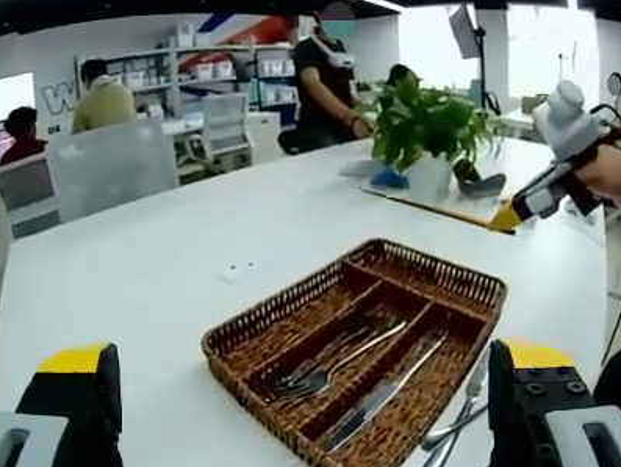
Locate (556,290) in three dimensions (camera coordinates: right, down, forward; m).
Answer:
(0.434, 0.110, 0.460)

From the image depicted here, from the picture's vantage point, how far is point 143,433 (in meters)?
0.279

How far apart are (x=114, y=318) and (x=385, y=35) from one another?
612.8 cm

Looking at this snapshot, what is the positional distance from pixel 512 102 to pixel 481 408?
17.922 feet

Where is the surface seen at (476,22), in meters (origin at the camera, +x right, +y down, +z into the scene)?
(2.837, -3.403, 4.170)

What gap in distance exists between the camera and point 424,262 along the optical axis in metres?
0.517

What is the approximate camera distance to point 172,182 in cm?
112.8

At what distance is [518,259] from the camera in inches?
22.18

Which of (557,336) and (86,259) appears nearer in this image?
(557,336)

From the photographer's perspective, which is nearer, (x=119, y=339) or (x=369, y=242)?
(x=119, y=339)

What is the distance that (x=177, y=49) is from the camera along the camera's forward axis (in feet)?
13.348

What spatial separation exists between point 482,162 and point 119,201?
1389 mm

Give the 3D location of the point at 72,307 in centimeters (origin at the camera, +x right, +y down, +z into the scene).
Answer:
(-41.8, 14.2, 46.7)

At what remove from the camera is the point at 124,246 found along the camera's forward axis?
679mm

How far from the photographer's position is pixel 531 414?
0.209ft

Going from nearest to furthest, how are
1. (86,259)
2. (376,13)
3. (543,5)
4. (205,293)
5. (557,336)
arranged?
(557,336) < (205,293) < (86,259) < (543,5) < (376,13)

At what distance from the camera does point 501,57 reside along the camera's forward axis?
4.115 metres

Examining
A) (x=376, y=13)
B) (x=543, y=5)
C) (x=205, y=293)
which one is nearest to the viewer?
(x=205, y=293)

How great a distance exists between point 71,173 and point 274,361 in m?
0.958

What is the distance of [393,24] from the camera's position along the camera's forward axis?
16.030ft

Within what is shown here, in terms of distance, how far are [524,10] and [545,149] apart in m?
4.175

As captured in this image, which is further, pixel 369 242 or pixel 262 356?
pixel 369 242

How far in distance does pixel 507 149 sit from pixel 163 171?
159.9 centimetres
